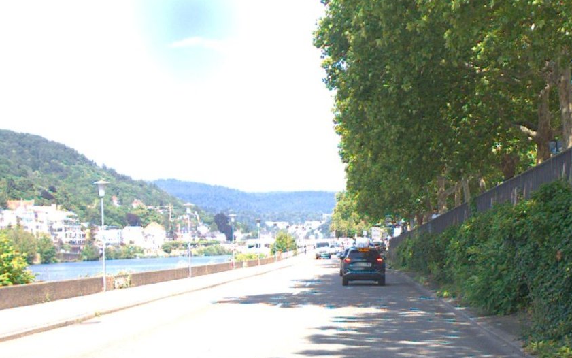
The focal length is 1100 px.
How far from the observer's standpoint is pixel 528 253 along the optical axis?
17.4 metres

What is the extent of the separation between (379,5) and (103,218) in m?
18.5

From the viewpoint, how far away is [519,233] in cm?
2020

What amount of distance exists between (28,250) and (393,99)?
492 inches

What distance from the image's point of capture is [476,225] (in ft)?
89.0

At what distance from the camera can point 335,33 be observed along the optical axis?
3694 cm

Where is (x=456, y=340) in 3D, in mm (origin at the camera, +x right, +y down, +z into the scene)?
(2428, 2198, 15463)

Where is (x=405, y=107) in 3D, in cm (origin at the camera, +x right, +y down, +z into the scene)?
(404, -231, 3701)

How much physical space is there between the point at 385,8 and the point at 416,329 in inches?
436

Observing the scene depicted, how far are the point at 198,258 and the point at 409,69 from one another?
35152 mm

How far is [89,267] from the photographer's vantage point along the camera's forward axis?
44.8 metres

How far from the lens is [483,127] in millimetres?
43050

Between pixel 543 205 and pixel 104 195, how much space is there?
2849 cm

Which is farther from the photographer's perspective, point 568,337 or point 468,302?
point 468,302

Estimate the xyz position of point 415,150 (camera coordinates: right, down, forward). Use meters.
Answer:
(5.84, -1.24, 49.47)

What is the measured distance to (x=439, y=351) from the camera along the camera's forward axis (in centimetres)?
1398

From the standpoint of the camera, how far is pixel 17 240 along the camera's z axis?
106 ft

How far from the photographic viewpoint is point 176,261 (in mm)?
58485

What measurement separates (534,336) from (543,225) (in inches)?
81.5
